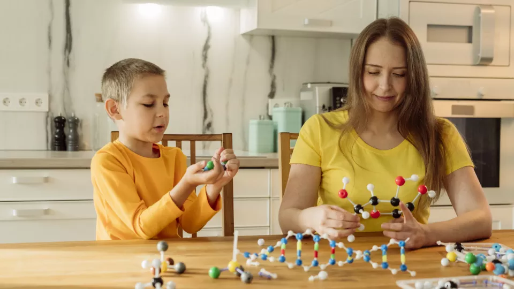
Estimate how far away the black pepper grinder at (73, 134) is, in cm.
290.0
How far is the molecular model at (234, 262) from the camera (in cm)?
93.9
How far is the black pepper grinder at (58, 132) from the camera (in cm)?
289.5
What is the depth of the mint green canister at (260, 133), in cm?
305.5
